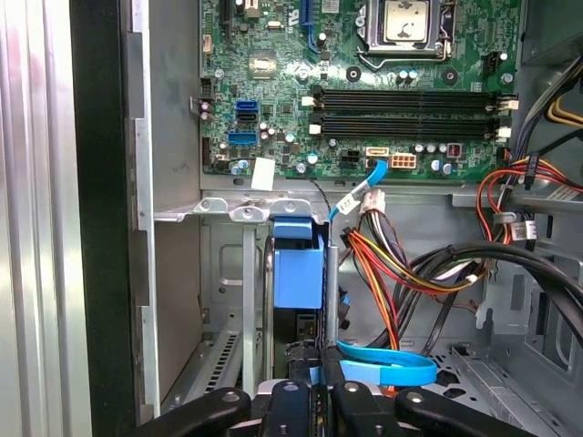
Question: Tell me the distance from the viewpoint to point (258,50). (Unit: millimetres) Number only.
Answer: 282

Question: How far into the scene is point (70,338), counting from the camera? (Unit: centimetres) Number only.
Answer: 33.3

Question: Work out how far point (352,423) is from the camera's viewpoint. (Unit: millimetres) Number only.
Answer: 89

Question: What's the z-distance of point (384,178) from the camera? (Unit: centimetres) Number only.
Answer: 29.6

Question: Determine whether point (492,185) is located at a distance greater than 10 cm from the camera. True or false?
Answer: True

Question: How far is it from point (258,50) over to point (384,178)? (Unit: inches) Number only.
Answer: 5.7

